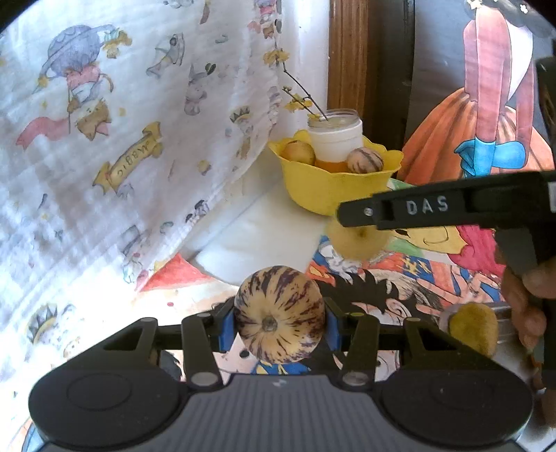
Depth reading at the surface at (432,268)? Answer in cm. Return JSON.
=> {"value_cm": 30.0}
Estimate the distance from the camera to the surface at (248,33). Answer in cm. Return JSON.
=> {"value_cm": 25.0}
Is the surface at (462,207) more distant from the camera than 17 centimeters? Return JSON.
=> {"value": false}
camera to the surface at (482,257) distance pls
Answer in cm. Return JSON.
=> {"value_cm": 33.1}
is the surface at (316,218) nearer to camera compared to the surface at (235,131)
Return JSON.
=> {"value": false}
